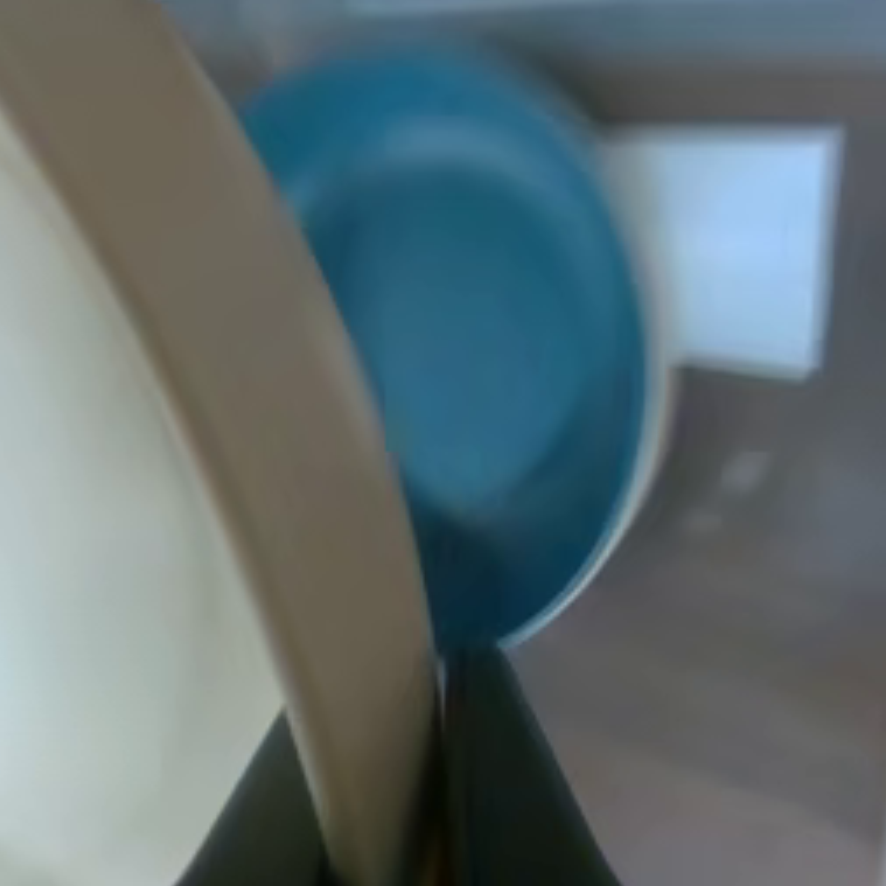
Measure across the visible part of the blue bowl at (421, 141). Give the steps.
Real size ≈ 17.6 cm
Edge pixels: (386, 50), (580, 575)
Size in pixels = √((580 - 386)² + (575 - 50)²) = 560 px
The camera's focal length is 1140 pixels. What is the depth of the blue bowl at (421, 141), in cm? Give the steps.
Depth = focal length × real size / size in pixels = 1140 × 17.6 / 560 = 35.8 cm
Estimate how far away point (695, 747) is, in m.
0.371
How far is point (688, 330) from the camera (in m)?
0.369
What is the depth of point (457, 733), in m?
0.077
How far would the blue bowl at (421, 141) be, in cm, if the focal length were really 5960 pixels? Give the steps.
Depth = focal length × real size / size in pixels = 5960 × 17.6 / 560 = 187.3 cm
